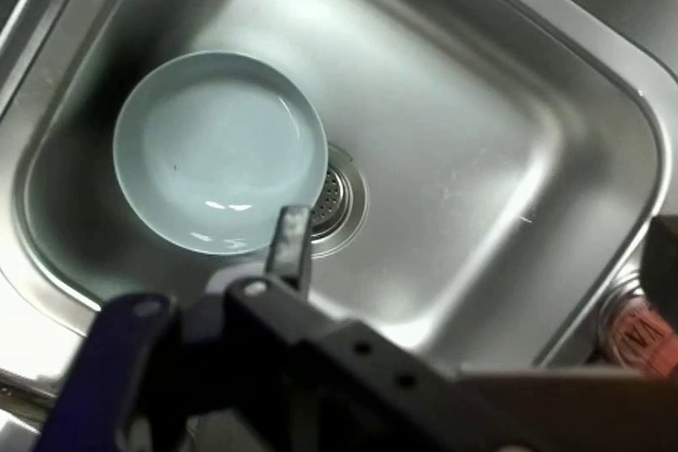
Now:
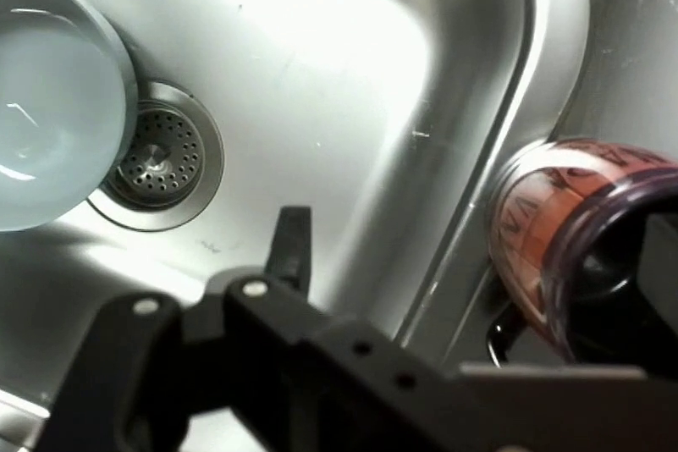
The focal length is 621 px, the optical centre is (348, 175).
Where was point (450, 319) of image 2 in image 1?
hidden
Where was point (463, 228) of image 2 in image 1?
[582, 321]
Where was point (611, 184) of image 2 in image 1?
out of view
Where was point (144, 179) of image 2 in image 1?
hidden
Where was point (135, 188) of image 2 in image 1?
hidden
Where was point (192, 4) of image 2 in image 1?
[368, 91]
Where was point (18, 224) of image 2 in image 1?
[220, 249]
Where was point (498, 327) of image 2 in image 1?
hidden
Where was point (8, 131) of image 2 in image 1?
[203, 166]
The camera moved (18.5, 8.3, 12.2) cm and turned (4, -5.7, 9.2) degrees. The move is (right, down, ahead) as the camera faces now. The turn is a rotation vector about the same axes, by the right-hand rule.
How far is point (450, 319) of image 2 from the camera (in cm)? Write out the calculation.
Match in image 1: hidden, so can't triangulate
Depth by eye ~ 33.3 cm
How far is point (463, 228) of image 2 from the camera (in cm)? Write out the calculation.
Match in image 1: (582, 321)
Lens distortion: small
With the camera's turn undone = (582, 321) rotated by (-4, 5.7, -9.2) degrees = (686, 328)
Disparity in x = 686 - 463 = 223 px
Pixels from centre = 686 - 348 = 338 px
Depth = (focal length * move right - pixels from centre * move ahead) / disparity = (621 * 18.5 - 338 * 12.2) / 223 = (11488.5 - 4123.6) / 223 = 7364.9 / 223 = 33.0 cm
